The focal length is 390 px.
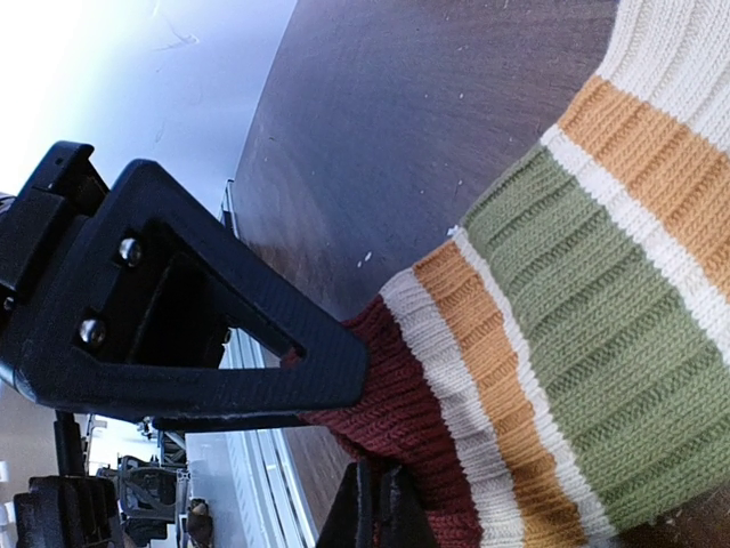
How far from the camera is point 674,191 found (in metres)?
0.055

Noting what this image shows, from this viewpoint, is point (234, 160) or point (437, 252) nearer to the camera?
point (437, 252)

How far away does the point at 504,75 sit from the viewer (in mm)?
103

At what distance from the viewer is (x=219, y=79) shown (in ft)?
1.785

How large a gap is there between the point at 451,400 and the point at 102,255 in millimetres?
90

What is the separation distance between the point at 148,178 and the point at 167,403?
0.177 ft

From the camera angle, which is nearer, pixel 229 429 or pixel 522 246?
pixel 522 246

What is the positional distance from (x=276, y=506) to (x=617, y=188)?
0.241 metres

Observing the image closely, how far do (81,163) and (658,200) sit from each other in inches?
5.28

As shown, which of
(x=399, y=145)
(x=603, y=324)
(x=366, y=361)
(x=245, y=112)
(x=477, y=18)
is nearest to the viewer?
(x=603, y=324)

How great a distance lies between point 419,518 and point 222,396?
0.156ft

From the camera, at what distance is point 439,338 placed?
97 millimetres

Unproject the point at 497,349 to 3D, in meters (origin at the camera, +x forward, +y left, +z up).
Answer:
(0.084, -0.029, -0.018)

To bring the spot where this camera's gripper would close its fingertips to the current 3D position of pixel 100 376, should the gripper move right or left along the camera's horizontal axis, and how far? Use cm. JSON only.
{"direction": "left", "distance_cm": 5.8}

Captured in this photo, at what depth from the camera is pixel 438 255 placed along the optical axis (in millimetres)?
105

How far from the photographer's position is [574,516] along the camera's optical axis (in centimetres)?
6.0

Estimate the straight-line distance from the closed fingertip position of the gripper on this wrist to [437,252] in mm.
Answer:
63

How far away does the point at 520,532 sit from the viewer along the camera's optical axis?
69mm

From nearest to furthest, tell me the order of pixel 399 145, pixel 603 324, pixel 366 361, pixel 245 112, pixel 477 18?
pixel 603 324 → pixel 366 361 → pixel 477 18 → pixel 399 145 → pixel 245 112

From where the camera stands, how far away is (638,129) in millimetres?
62

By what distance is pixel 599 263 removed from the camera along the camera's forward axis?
2.61 inches

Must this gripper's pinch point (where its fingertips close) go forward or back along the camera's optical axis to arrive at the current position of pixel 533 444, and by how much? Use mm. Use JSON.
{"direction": "back", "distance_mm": 21}

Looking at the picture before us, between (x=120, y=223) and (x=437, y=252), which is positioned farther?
(x=437, y=252)

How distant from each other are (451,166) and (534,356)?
0.070 m

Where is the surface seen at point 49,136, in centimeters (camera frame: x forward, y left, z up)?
(46.5, 53.8, 22.6)

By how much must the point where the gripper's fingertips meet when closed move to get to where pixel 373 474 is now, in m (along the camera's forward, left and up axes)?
(-0.007, 0.001, 0.005)

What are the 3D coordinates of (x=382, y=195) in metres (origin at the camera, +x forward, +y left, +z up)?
(0.156, -0.005, 0.031)
